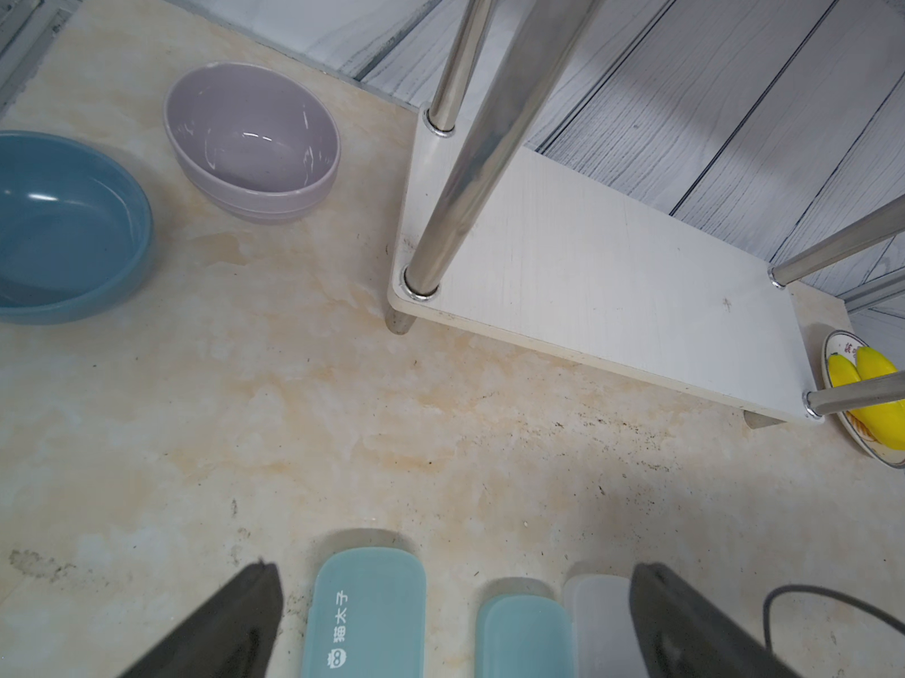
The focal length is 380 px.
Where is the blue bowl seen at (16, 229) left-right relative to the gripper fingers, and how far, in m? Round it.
For the blue bowl: 0.27 meters to the left.
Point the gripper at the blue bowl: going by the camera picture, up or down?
Move up in the image.
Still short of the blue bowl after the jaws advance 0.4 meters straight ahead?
No
